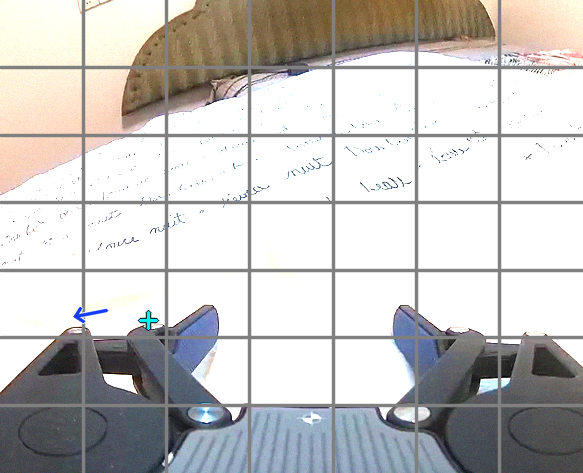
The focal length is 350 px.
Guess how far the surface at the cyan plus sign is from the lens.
7.3 inches

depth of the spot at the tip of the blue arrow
7.7 inches

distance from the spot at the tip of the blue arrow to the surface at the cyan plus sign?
2.5 inches

